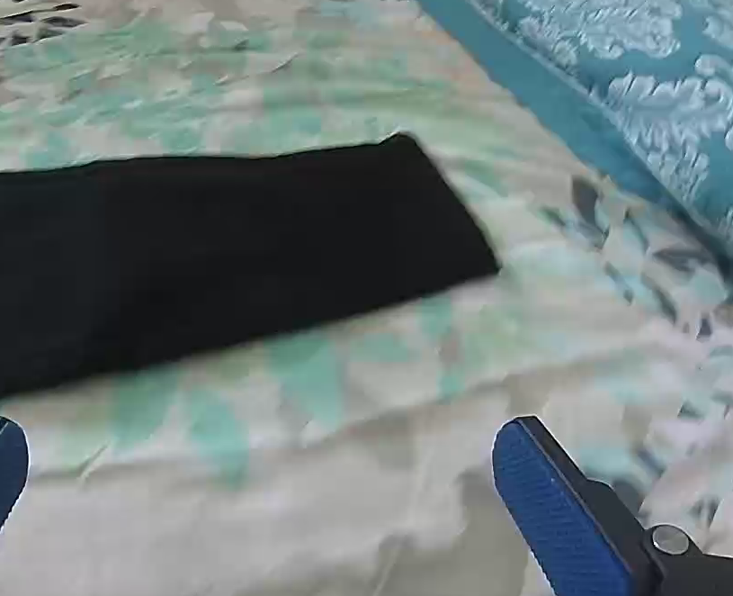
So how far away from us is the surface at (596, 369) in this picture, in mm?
284 millimeters

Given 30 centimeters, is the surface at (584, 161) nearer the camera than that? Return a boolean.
false

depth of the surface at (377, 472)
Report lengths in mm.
229 millimeters

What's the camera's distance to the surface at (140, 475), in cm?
20.8 centimeters

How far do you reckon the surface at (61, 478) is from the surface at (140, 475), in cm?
3.5 centimeters

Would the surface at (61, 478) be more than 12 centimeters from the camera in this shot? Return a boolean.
true

